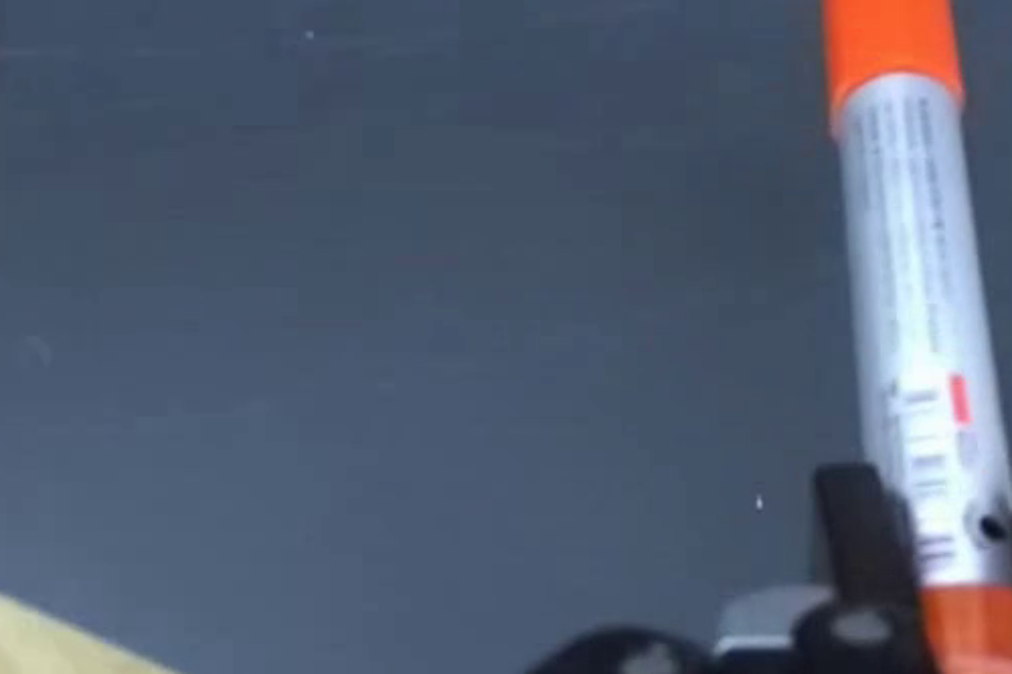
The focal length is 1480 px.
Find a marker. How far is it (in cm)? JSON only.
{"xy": [889, 29], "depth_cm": 20.9}
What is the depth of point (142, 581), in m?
0.44
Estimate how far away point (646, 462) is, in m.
0.41
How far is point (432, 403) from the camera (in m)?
0.41
